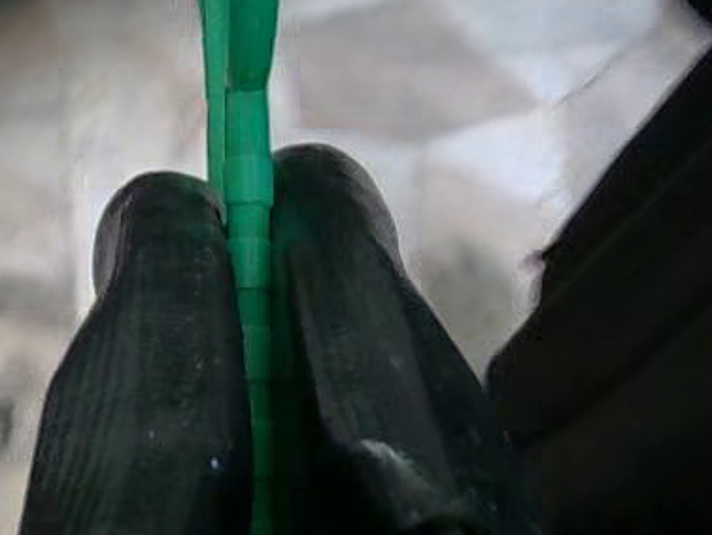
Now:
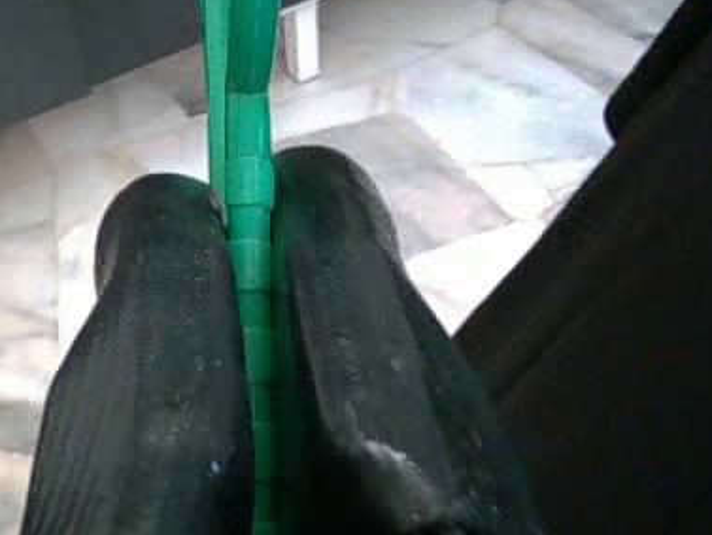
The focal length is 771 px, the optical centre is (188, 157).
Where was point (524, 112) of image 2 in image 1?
out of view
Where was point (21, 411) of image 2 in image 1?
[36, 285]
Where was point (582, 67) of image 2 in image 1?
out of view
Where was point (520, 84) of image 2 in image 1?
out of view
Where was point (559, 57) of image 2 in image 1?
out of view
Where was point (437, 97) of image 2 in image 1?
out of view
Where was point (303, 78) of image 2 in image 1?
out of view
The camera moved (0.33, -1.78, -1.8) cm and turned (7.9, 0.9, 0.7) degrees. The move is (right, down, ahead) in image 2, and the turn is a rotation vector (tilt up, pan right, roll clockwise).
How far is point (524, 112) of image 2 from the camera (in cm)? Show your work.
Same point in image 1: out of view, so can't triangulate
Estimated depth ≈ 110.9 cm
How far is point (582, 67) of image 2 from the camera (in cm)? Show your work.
Same point in image 1: out of view, so can't triangulate
Estimated depth ≈ 115.6 cm
